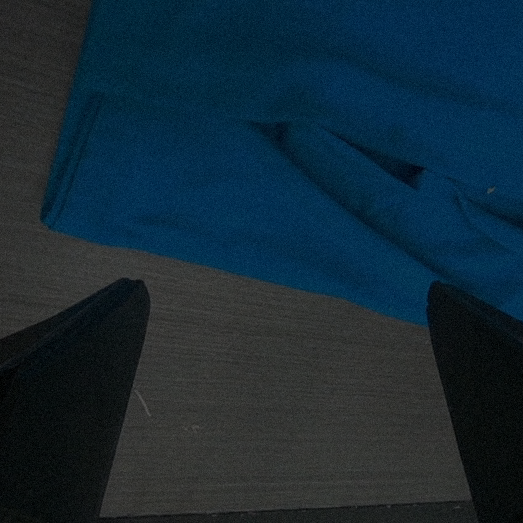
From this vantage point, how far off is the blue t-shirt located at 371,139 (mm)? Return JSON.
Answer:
{"result_mm": 263}
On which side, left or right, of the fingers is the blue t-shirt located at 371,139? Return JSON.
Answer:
{"result": "right"}
